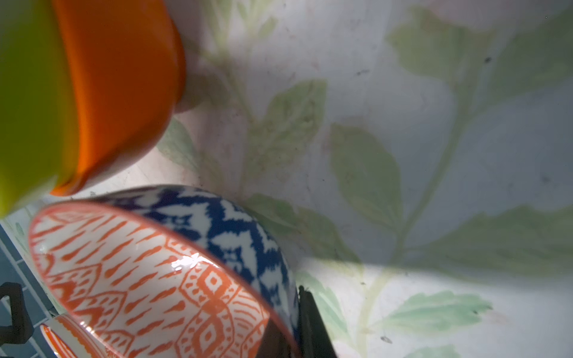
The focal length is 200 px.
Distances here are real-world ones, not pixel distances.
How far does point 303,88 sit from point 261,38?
28 millimetres

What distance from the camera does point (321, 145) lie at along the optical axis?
94mm

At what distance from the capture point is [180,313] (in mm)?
131

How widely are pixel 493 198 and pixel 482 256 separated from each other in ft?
0.078

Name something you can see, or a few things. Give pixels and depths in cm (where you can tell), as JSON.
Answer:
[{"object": "blue-backed bowl", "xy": [192, 263]}, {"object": "orange bowl", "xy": [124, 78], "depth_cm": 6.3}]

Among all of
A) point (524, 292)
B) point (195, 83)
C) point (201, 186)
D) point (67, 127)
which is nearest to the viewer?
point (67, 127)

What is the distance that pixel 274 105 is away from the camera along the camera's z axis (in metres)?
0.097

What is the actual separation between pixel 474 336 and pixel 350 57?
0.128 metres

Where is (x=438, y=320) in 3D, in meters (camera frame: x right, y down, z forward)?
(0.073, 0.061, 0.097)

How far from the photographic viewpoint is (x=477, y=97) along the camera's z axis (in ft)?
0.219

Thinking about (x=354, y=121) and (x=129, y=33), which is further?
(x=354, y=121)

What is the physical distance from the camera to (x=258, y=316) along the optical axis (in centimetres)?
12.5

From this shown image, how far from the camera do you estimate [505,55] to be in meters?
0.061

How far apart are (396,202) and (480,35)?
58 millimetres

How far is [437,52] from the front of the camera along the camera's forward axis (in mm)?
67

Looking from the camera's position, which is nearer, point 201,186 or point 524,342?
point 524,342

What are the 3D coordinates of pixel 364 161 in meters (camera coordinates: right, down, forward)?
(0.033, -0.010, 0.088)

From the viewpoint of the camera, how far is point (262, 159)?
110mm
